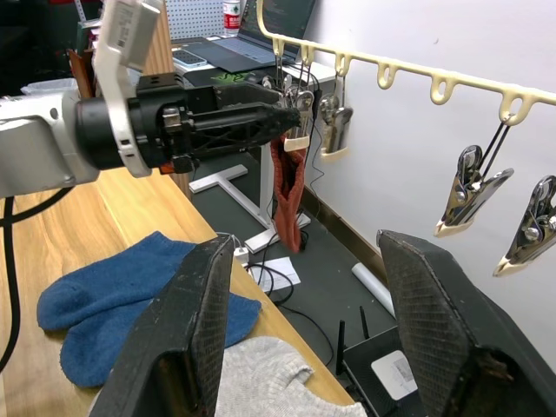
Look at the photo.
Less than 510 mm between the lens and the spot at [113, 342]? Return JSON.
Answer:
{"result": true}
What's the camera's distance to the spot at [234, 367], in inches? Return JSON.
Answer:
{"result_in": 12.5}
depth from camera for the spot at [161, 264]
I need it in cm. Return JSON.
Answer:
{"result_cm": 40.6}
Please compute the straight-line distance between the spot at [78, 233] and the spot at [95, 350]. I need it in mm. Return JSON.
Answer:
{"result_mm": 196}
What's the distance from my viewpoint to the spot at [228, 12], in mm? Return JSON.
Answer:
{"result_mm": 1277}
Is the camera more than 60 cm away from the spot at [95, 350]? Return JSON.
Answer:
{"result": false}
